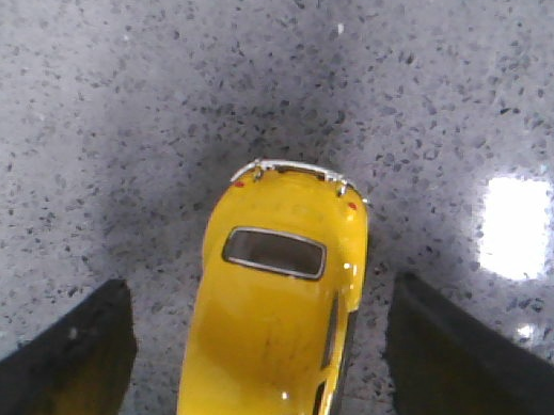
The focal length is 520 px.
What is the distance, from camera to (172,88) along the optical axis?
167mm

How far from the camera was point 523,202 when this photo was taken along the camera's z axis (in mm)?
149

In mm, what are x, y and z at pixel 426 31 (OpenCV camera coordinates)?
(42, -50, 151)

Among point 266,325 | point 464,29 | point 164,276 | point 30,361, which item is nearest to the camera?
point 30,361

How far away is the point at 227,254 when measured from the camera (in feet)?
0.41

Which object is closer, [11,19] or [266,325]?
[266,325]

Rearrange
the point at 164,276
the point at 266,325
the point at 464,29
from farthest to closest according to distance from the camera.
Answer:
the point at 164,276, the point at 464,29, the point at 266,325

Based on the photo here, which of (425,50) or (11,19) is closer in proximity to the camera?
(425,50)

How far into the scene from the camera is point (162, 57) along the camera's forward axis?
0.547 feet

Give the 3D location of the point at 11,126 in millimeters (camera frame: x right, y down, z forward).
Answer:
(-92, -28, 178)

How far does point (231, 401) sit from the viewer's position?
0.12 m

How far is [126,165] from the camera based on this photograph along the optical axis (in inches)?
6.73

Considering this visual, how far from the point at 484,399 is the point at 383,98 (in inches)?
3.91

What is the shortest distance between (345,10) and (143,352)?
125 mm

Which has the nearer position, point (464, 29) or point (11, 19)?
point (464, 29)

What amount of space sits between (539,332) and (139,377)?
0.399 ft

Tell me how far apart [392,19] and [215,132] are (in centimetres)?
6.2

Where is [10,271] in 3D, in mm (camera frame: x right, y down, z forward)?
(-93, 22, 181)

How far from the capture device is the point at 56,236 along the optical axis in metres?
0.18

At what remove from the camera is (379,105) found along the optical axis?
0.15m

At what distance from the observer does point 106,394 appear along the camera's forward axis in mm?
95

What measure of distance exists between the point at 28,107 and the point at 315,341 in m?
0.13

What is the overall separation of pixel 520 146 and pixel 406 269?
0.151 ft
